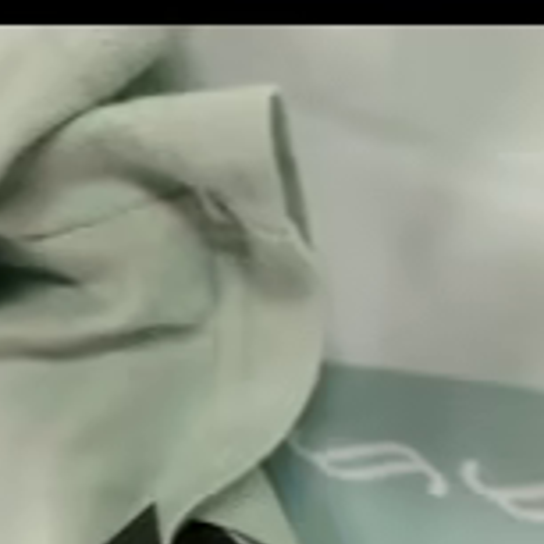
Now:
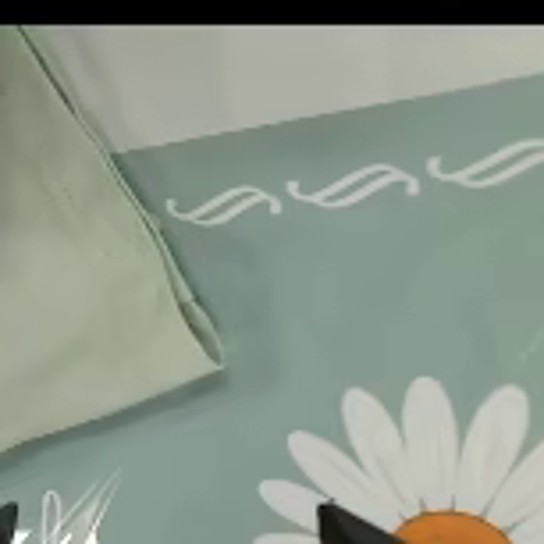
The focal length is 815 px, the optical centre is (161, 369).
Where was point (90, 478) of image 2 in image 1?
out of view
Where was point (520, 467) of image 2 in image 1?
out of view
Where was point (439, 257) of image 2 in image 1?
out of view
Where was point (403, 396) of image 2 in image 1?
out of view
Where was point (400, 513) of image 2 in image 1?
out of view
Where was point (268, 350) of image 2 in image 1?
out of view
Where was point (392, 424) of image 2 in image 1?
out of view
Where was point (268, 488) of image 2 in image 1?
out of view
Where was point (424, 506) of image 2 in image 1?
out of view
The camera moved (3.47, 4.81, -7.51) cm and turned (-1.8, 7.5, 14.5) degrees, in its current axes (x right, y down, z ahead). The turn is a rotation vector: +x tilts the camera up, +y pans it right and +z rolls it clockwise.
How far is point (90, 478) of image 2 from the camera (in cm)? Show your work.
In image 1: out of view, so can't triangulate
Estimated depth ~ 28.0 cm
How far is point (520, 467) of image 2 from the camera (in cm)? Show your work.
In image 1: out of view, so can't triangulate
Estimated depth ~ 22.5 cm
